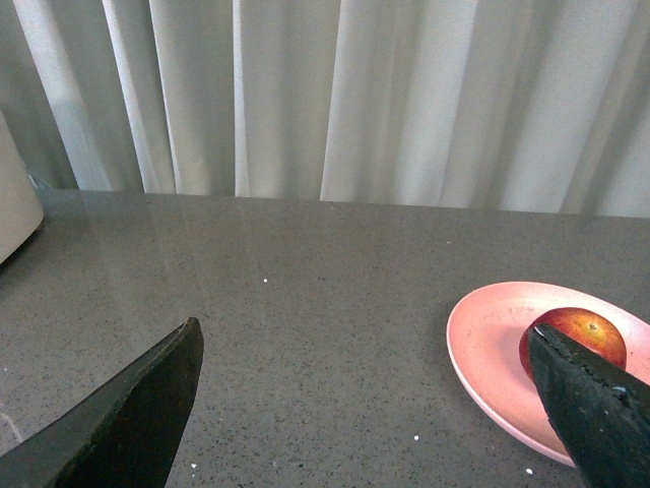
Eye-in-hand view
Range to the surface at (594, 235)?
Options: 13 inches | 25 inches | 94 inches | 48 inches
25 inches
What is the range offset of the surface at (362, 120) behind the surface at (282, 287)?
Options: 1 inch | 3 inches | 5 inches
5 inches
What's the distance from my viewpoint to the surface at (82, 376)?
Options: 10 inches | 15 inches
15 inches
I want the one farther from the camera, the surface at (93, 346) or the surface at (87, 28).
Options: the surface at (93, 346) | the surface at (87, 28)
the surface at (87, 28)
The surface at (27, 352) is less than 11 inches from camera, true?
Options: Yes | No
No
